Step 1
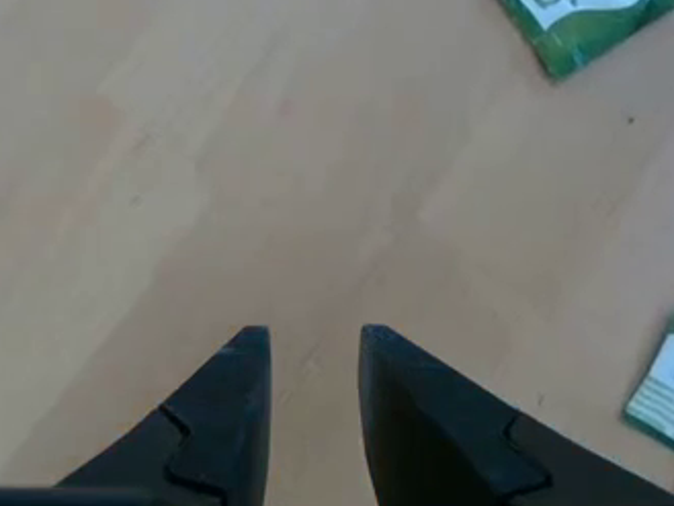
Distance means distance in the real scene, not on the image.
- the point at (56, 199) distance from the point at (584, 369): 15.6 cm
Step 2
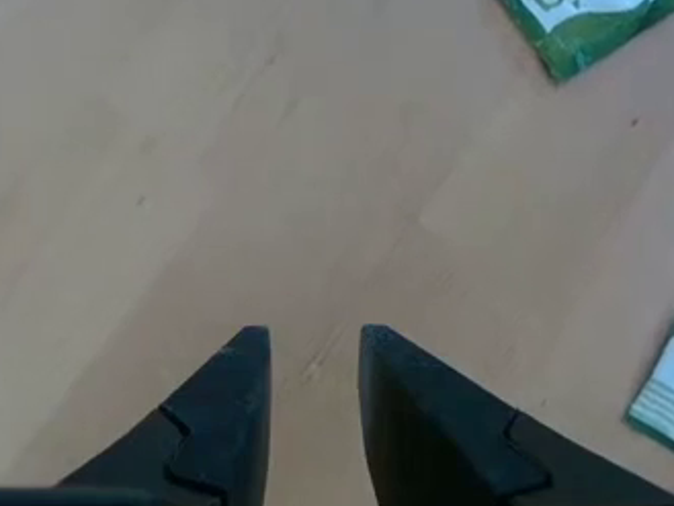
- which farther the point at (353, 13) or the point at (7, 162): the point at (353, 13)
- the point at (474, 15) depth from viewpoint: 20.6 cm
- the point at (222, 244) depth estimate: 18.1 cm
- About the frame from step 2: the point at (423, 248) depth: 19.5 cm
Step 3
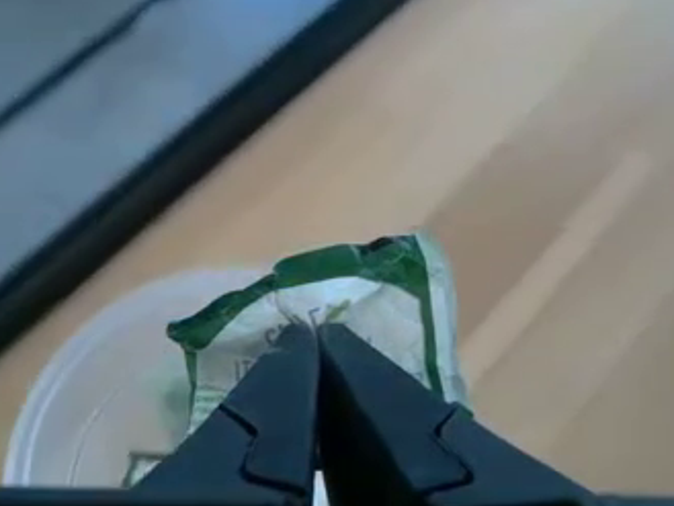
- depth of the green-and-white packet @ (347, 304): 11.7 cm
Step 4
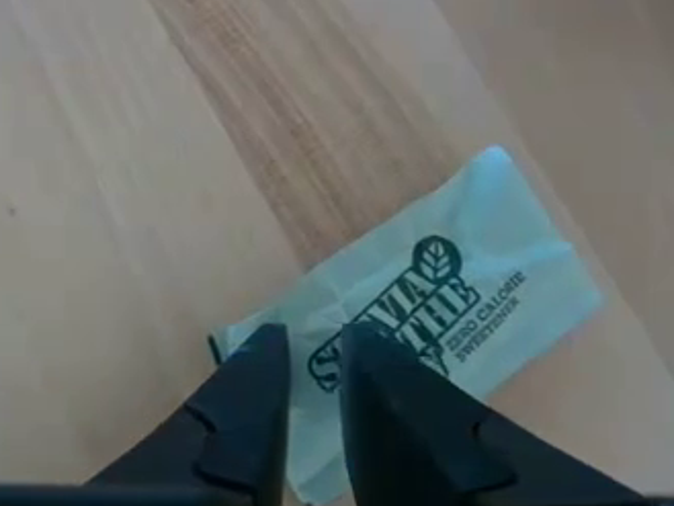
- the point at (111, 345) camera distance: 10.6 cm
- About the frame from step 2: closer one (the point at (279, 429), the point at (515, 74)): the point at (279, 429)
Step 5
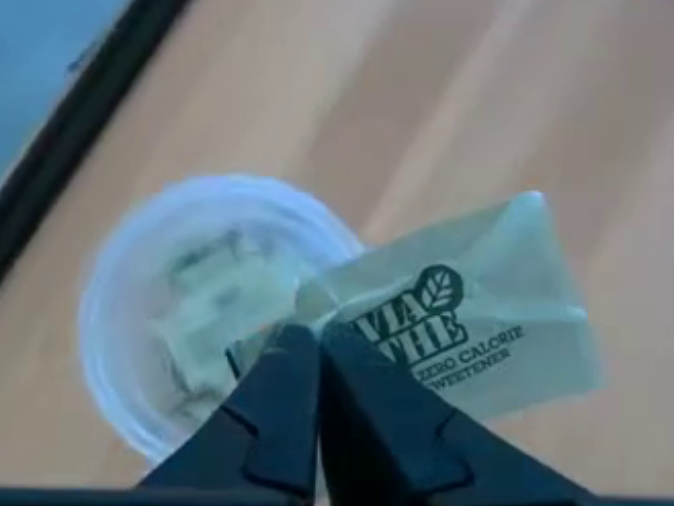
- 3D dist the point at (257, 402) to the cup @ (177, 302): 21.2 cm
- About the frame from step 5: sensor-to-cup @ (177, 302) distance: 27.9 cm
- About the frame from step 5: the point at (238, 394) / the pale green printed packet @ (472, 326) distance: 6.6 cm
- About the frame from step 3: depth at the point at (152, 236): 30.5 cm
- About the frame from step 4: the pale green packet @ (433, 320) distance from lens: 11.4 cm
